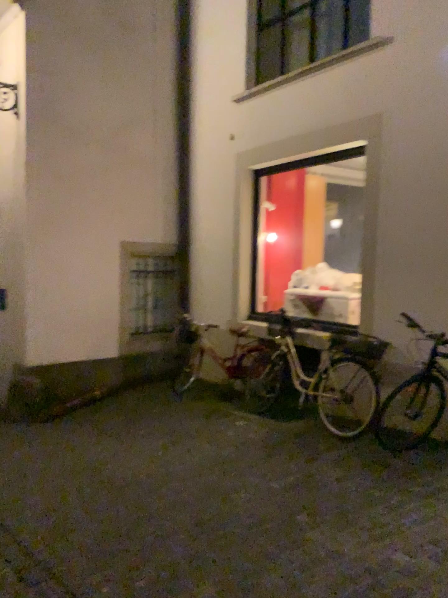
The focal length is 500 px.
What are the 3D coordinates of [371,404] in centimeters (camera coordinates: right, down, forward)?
(137, 103, 463)

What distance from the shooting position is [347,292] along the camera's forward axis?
4.95 meters

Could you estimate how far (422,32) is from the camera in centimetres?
419

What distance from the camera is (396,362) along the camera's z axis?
174 inches

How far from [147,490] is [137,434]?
1418 mm

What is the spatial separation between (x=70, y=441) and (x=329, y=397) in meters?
2.55

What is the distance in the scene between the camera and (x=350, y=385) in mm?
4637

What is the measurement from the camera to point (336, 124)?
488cm

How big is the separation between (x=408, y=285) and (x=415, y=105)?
60.3 inches

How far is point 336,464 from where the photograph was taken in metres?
3.83

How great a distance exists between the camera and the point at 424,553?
101 inches

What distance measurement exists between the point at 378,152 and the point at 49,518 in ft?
13.0

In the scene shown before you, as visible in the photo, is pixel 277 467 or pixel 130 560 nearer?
pixel 130 560

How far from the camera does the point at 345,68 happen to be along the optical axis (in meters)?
4.78

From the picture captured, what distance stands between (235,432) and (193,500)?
1458 mm

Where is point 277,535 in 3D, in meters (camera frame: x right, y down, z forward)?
(0.31, 1.37, 2.84)

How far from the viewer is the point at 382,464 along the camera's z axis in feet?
12.3

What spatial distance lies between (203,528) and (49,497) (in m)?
1.27

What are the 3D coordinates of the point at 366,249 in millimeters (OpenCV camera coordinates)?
(1346, -399, 4703)
